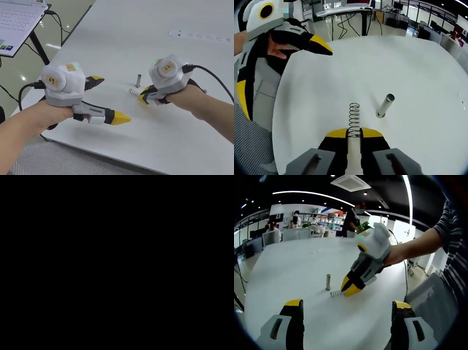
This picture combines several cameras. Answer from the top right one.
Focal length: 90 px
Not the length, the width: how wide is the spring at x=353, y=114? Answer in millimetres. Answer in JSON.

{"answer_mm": 18}

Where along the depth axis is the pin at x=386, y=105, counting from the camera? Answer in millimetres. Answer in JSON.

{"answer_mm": 115}

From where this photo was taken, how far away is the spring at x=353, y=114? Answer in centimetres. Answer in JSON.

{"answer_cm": 15.5}

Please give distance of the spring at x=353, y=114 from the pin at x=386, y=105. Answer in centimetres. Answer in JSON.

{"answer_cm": 6.3}

